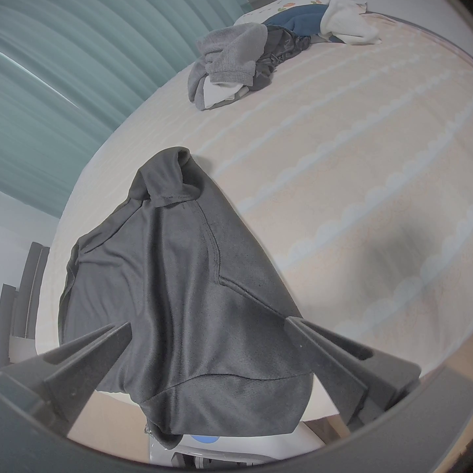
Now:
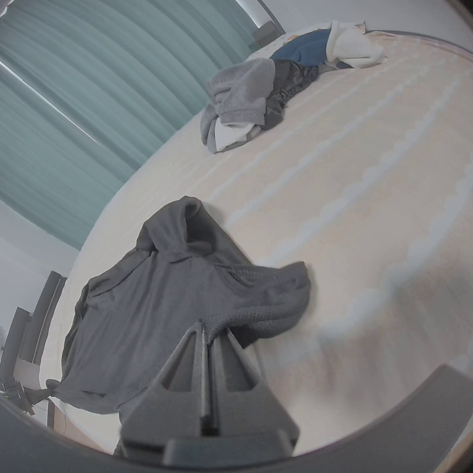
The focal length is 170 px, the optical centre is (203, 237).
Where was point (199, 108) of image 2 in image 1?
[186, 66]
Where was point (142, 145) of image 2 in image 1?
[122, 102]
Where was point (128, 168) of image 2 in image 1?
[107, 127]
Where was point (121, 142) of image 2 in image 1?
[99, 100]
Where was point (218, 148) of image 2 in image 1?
[206, 105]
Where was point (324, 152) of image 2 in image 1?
[304, 115]
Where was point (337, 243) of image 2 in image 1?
[308, 187]
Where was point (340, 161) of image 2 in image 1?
[317, 124]
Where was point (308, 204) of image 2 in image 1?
[287, 156]
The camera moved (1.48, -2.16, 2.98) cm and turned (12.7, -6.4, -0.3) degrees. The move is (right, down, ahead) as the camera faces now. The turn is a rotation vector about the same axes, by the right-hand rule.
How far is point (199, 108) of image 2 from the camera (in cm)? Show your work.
In image 1: (186, 66)
Lens distortion: too large to triangulate
Depth ≈ 123.7 cm
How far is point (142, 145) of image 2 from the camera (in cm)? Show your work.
In image 1: (122, 102)
Lens distortion: too large to triangulate
Depth ≈ 141.3 cm
